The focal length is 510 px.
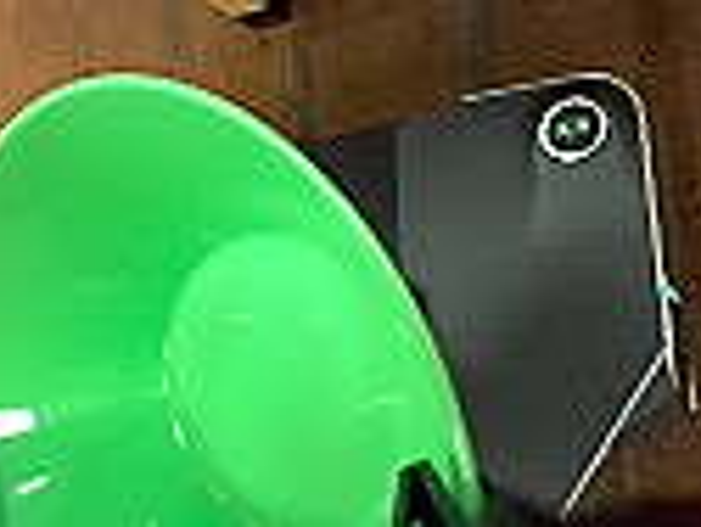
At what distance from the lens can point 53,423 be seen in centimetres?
18.3

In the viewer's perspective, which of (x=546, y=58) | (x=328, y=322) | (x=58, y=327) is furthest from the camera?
(x=546, y=58)

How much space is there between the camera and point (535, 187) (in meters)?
0.44

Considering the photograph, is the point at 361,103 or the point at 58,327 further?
the point at 361,103

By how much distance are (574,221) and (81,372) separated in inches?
15.02

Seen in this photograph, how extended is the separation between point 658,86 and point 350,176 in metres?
0.42

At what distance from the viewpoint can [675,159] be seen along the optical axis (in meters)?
0.63

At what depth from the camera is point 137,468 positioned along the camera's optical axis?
0.18 meters

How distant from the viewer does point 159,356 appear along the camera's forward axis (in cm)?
19.4

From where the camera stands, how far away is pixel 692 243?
2.039ft

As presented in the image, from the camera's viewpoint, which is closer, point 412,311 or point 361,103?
point 412,311

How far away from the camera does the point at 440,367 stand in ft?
0.40

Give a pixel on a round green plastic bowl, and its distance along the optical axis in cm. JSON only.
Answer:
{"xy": [176, 322], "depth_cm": 19.1}

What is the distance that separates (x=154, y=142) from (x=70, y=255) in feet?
0.19

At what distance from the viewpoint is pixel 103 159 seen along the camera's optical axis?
0.16 meters

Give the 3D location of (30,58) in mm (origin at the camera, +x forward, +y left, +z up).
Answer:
(1312, 815, 524)

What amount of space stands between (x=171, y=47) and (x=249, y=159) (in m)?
1.06

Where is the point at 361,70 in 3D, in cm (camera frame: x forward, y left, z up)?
(84.1, -1.9, 32.2)
